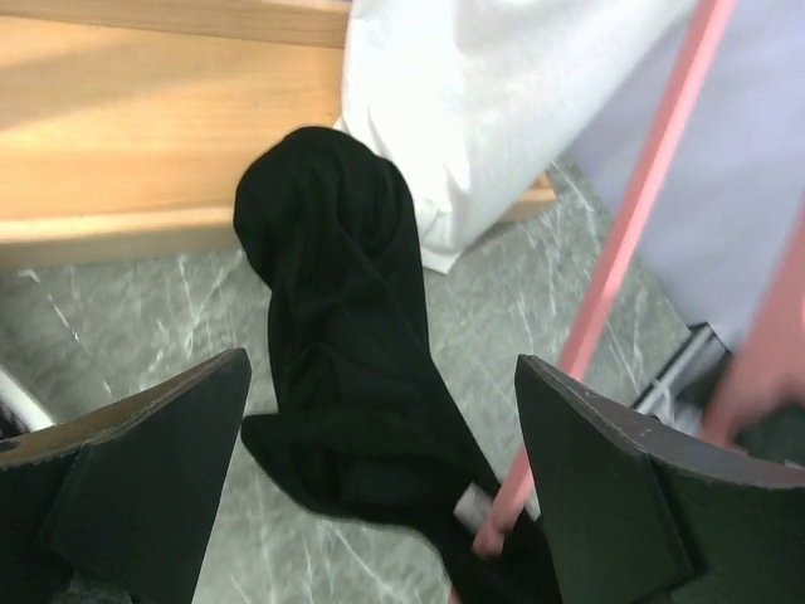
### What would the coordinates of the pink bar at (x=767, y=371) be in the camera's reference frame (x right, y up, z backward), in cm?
(10.1, -1.8, -13.5)

